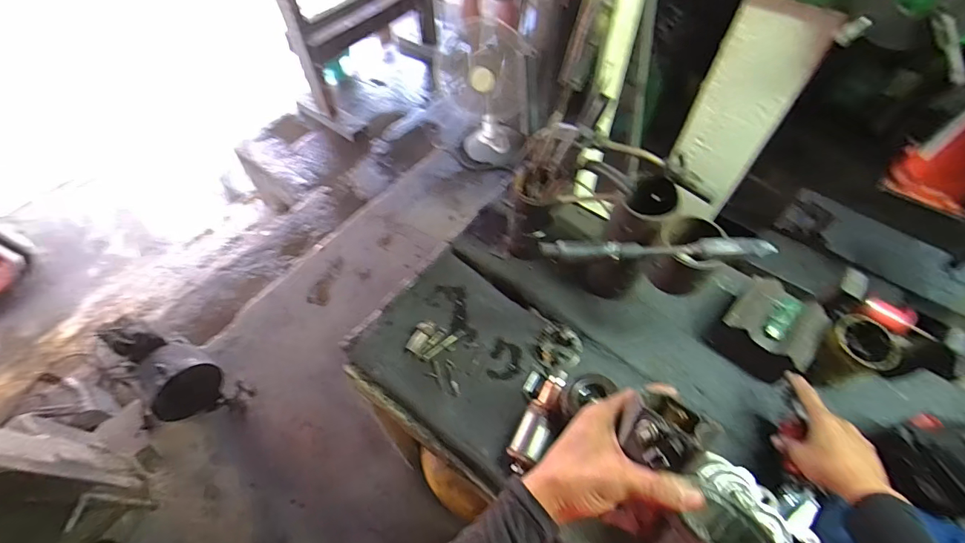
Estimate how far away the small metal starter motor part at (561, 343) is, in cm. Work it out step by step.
Edges: (534, 346), (583, 346)
True size ≈ 8.3 cm
Apparent size = 583 - 534 = 49 px
Focal length ≈ 430 px
Distance = focal length · true size / apparent size = 430 · 8.3 / 49 = 72.8 cm
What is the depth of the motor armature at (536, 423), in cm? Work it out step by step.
Edges: (549, 375), (521, 475)
True size ≈ 15.9 cm
Apparent size = √((549 - 521)² + (475 - 375)²) = 104 px
Distance = focal length · true size / apparent size = 430 · 15.9 / 104 = 65.7 cm
